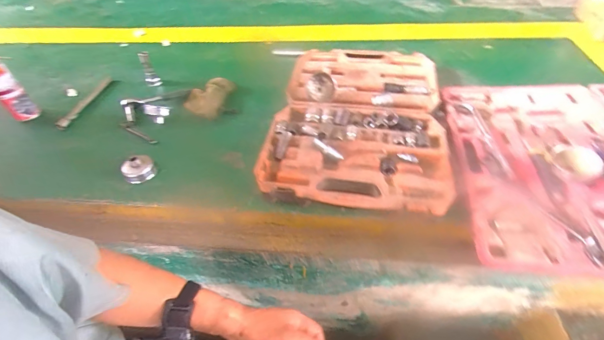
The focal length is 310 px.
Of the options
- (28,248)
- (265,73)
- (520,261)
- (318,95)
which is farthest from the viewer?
(265,73)

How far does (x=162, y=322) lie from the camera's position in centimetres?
40.2

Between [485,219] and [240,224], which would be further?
[240,224]

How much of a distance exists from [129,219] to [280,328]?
47.8cm

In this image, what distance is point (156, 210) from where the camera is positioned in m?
0.687

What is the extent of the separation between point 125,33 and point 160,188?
905 mm

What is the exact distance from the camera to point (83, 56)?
1118 mm

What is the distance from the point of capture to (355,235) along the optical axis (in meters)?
0.643

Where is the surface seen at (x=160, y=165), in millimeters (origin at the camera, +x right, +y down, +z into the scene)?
(-340, -12, 735)

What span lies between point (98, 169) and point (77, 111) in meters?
0.267

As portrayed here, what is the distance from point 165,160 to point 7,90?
0.483 metres

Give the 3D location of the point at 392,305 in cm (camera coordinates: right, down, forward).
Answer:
(23.6, 35.3, 79.6)

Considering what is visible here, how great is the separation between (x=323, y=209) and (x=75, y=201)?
55.1 cm

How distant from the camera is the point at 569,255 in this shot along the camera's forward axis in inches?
20.12

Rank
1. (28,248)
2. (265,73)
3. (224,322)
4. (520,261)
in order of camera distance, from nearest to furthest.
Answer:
(28,248) < (224,322) < (520,261) < (265,73)

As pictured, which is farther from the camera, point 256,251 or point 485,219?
point 256,251

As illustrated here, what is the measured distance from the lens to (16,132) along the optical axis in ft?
2.868

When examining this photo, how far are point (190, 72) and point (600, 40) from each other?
131.4 cm

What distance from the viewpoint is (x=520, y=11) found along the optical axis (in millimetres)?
1191

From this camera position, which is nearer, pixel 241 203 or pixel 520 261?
pixel 520 261

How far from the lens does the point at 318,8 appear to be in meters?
1.292

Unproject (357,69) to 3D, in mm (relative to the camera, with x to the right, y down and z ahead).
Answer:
(168, -302, 917)

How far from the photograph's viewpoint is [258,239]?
2.163 ft
